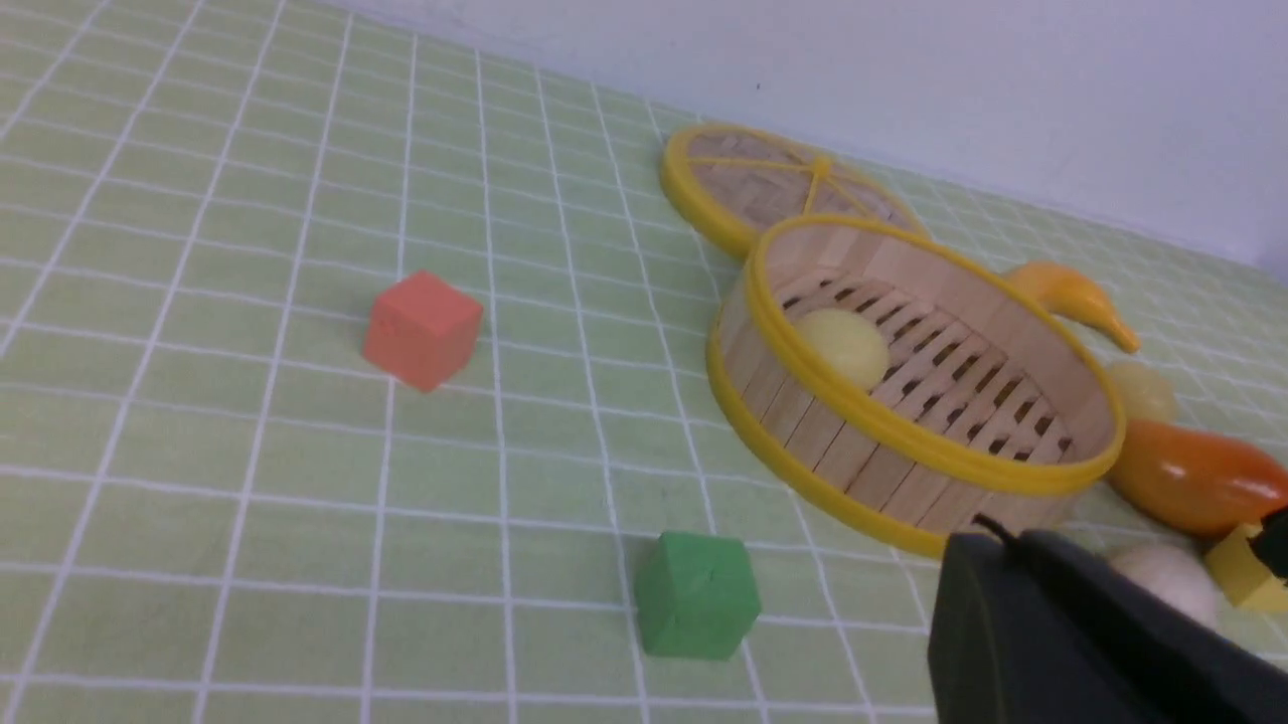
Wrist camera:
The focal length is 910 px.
### If something were placed exactly halfway between the red cube at (423,330) and the yellow bun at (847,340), would it appear to the right of the red cube at (423,330)?
Yes.

### If the yellow bun and the red cube at (423,330) were both pushed leftward across the camera's view, which of the red cube at (423,330) or the yellow bun would be in the lead?
The red cube.

### If someone blew on the basket at (946,448) from the side facing away from the middle of the photo, which way would it drift in the image, left or right?
Left.

